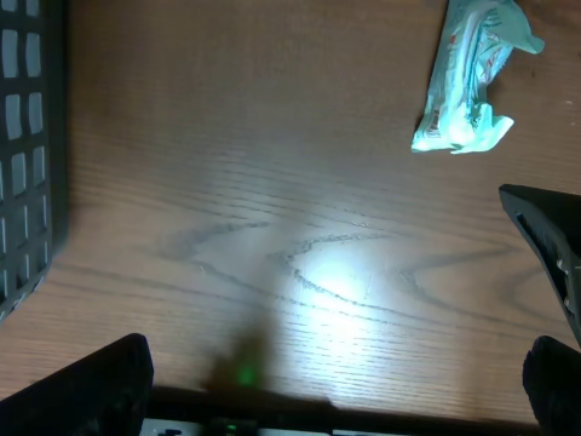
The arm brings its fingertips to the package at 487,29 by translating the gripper 95 mm to the right, 71 mm up and 203 mm forward.
